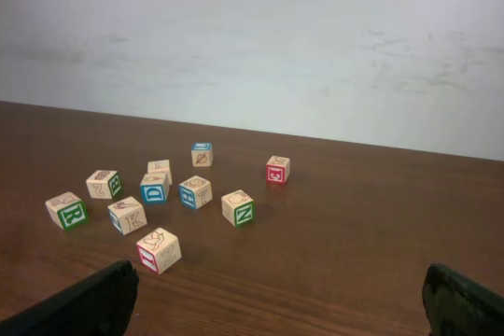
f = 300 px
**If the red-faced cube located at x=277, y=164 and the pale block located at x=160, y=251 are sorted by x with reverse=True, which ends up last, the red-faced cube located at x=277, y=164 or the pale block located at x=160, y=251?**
The pale block.

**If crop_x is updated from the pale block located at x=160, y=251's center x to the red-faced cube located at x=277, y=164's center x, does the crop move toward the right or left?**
Right.

